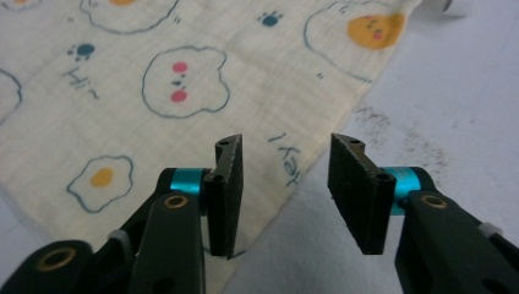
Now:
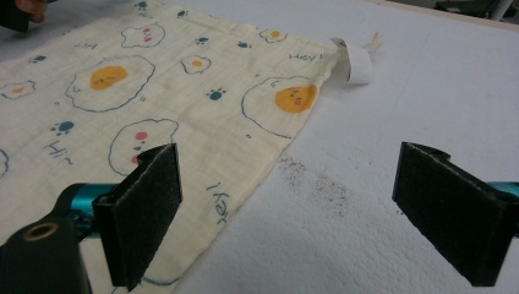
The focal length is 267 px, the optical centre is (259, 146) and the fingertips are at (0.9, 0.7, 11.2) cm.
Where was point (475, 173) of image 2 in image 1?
out of view
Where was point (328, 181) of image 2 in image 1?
[420, 141]
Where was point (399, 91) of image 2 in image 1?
[509, 28]
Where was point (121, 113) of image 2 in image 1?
[152, 36]
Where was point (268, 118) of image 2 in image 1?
[341, 54]
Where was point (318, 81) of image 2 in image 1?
[406, 8]
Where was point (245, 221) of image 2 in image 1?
[319, 183]
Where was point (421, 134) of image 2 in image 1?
out of view
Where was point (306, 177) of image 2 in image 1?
[392, 133]
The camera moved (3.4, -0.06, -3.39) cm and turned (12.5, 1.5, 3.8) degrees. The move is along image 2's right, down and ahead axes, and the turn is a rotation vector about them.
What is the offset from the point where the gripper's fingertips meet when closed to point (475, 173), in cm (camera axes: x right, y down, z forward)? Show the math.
In image 1: out of view, so can't triangulate
Estimated depth: about 16.5 cm
Right of the camera: about 13.5 cm
Down from the camera: about 1.7 cm
From the fingertips = (right, down, depth) - fingertips = (13.5, 1.7, 16.5) - (0.9, 0.7, 11.2) = (12.6, 1.0, 5.3) cm
Would the fingertips close on that exact spot? no
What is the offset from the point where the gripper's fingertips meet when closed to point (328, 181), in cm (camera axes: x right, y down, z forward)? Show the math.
In image 1: (420, 141)
Lens distortion: small
With the camera's turn undone = (420, 141) rotated by (-12.5, -1.5, -3.8) degrees = (414, 189)
Parallax in x = 414 - 328 = 86 px
Pixels from centre = 414 - 259 = 155 px
Depth = (focal length * move right - pixels from centre * move ahead) / parallax = (267 * 3.4 - 155 * (-3.39)) / 86 = (907.8 - (-525.45)) / 86 = 1433.25 / 86 = 16.7 cm
Right of the camera = (x - centre x) * depth / focal length = (328 - 259) * 16.7 / 267 = 4.3 cm
Down from the camera = (y - centre y) * depth / focal length = (181 - 146) * 16.7 / 267 = 2.2 cm
From the fingertips = (right, down, depth) - fingertips = (4.3, 2.2, 16.7) - (0.9, 0.7, 11.2) = (3.4, 1.5, 5.5) cm
Would the fingertips close on that exact spot? no
